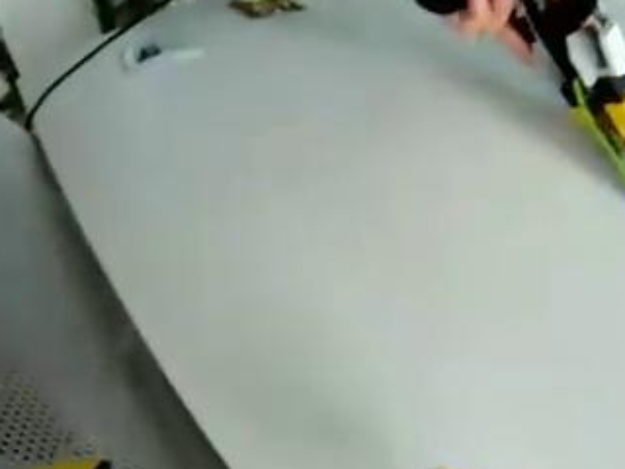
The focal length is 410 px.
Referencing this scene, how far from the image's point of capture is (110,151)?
22.1 centimetres

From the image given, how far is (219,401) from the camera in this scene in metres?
0.134

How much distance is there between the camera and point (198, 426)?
131mm

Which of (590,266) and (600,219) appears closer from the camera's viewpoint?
(590,266)

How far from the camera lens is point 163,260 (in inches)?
6.77

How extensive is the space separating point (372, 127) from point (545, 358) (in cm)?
15.5

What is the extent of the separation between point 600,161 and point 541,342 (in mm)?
170

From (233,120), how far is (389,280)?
13.6 cm

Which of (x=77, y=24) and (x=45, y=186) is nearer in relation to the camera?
(x=45, y=186)

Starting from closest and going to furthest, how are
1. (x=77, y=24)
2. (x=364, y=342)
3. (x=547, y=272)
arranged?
1. (x=364, y=342)
2. (x=547, y=272)
3. (x=77, y=24)

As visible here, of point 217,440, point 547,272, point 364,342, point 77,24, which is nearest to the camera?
point 217,440

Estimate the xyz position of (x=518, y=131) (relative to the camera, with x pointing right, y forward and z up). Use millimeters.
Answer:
(138, 248, 71)

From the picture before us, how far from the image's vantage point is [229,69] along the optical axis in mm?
280

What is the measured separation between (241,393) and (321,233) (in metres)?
0.079

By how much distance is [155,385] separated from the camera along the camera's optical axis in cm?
14.1

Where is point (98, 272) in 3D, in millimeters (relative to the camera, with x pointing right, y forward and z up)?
(-100, 176, -16)

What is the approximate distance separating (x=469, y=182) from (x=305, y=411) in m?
0.146

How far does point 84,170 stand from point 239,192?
9.6 centimetres

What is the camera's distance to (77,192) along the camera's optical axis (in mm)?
200

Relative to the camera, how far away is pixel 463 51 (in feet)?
1.056

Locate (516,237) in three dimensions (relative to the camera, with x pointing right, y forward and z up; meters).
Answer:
(0.101, 0.188, 0.001)

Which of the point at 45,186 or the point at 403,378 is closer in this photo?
the point at 403,378

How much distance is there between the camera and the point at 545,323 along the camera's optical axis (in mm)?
158
